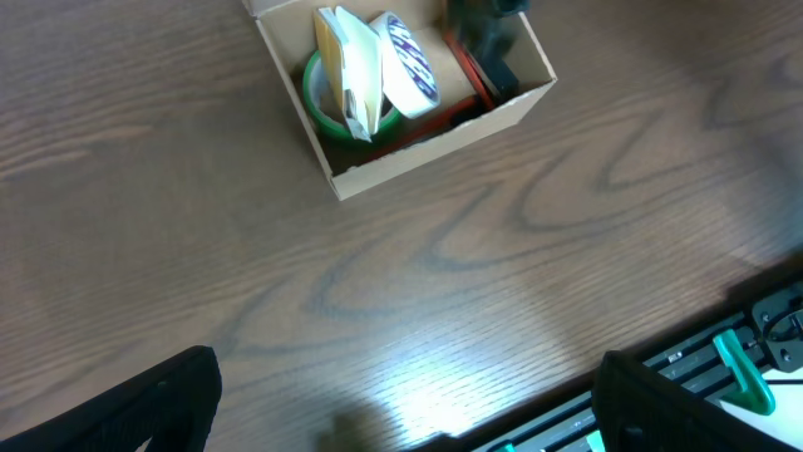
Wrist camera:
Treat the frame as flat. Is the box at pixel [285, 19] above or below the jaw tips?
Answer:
above
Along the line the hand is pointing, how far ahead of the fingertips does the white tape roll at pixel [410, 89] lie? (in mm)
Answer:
275 mm
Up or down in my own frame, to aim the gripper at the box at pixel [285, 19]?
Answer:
up
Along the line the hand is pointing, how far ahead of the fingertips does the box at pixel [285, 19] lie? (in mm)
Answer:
285 mm
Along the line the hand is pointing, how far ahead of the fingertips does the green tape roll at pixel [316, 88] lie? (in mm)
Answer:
295 mm
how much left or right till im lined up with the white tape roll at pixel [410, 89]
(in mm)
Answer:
right by 5 mm
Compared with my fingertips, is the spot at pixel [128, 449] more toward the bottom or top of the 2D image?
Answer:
bottom
